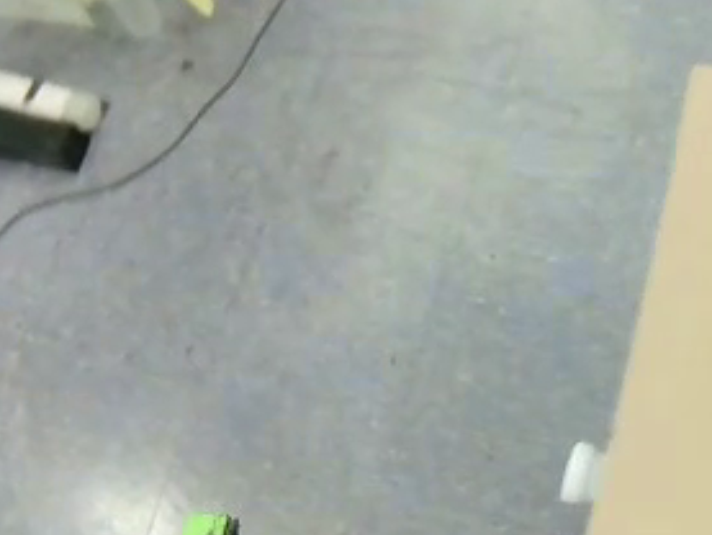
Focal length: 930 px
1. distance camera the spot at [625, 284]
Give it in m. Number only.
1.42
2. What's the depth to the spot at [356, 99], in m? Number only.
1.64
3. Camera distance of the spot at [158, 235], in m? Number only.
1.62
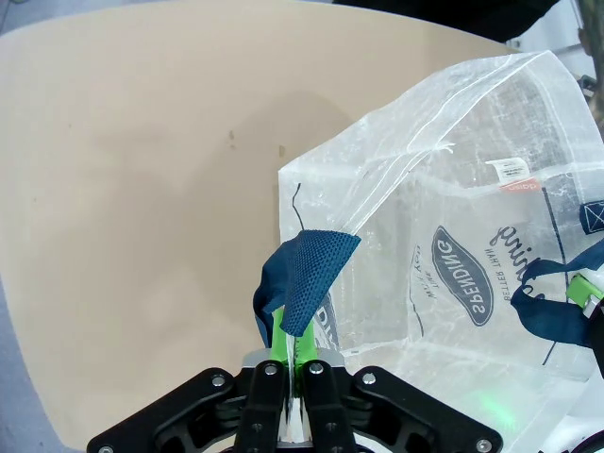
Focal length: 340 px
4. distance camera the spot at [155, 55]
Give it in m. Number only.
0.34
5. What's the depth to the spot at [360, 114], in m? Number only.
0.41
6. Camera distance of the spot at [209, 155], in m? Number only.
0.37
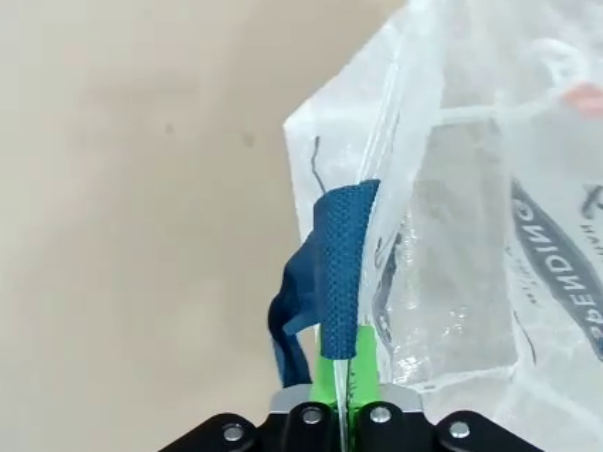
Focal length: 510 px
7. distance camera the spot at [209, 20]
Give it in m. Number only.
0.37
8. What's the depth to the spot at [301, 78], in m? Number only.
0.39
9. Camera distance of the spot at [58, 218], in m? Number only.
0.38
